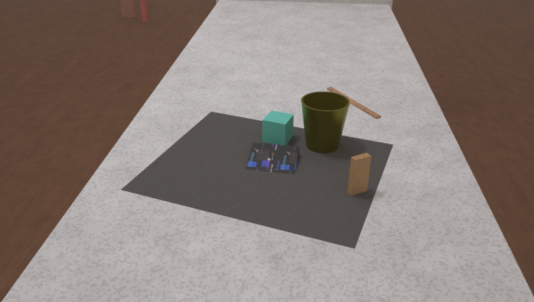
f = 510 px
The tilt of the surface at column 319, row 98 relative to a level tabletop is 81 degrees.
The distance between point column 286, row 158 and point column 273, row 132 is 7.0 centimeters.
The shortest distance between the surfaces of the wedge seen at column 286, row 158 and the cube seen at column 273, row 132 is 2.7 centimeters.
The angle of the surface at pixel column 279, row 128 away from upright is 0 degrees.
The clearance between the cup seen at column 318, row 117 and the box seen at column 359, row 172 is 10.3 centimeters.
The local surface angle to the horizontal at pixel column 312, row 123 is 82 degrees.
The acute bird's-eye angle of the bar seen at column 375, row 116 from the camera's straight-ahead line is 29 degrees.
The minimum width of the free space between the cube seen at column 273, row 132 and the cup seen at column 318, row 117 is 2.4 centimeters.
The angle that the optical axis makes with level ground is 30 degrees.
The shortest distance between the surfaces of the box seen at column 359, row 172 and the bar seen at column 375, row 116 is 24.8 centimeters.
